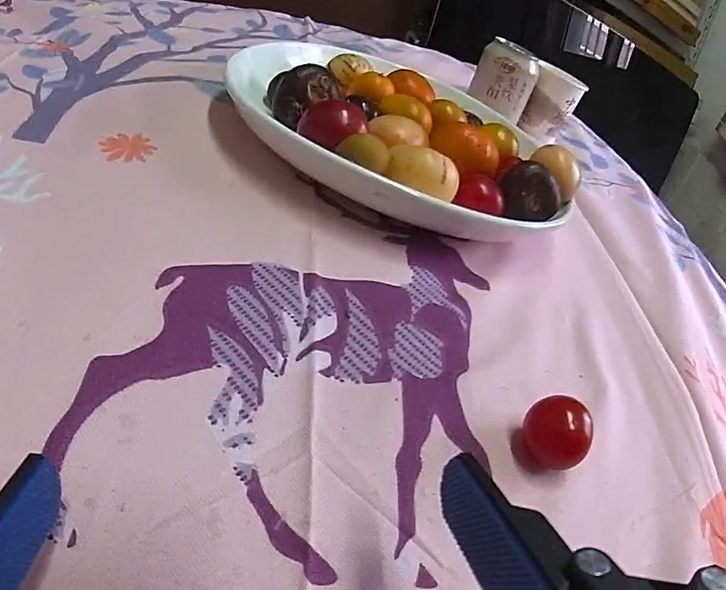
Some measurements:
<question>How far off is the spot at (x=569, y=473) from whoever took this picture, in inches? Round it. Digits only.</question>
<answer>7</answer>
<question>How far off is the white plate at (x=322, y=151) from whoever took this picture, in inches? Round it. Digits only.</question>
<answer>9</answer>
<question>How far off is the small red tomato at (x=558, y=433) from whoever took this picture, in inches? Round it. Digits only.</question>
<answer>7</answer>
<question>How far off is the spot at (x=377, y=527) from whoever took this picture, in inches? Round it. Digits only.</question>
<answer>6</answer>
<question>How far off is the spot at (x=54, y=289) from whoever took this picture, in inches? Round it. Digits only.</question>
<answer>6</answer>
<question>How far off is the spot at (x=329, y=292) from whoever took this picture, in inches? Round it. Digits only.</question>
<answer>8</answer>
